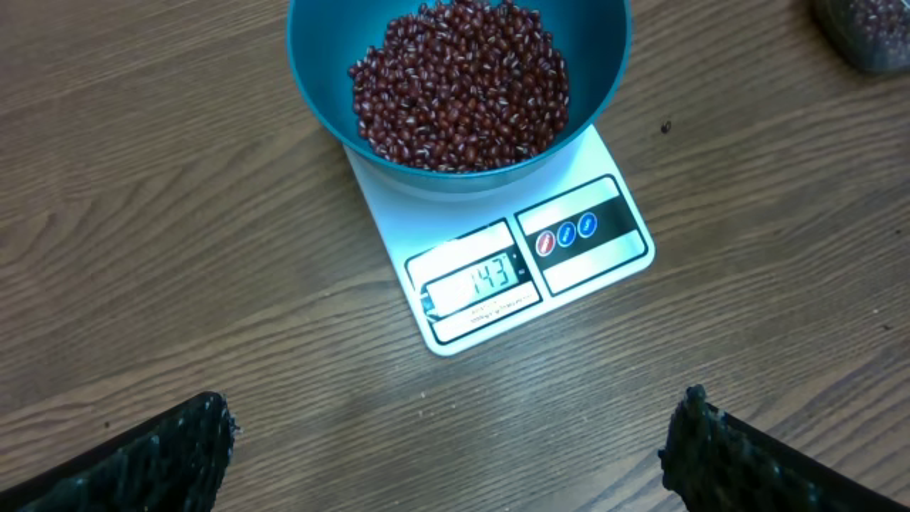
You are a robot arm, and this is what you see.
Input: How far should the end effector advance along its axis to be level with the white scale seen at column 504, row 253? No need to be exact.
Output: 18 centimetres
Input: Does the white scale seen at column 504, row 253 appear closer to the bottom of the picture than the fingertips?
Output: no
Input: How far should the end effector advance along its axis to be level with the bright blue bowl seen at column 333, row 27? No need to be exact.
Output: 22 centimetres
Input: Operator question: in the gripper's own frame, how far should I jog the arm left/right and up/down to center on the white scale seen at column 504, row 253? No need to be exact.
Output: right by 3 centimetres and down by 5 centimetres
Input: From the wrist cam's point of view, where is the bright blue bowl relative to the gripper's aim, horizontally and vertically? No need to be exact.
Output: left by 7 centimetres and up by 7 centimetres
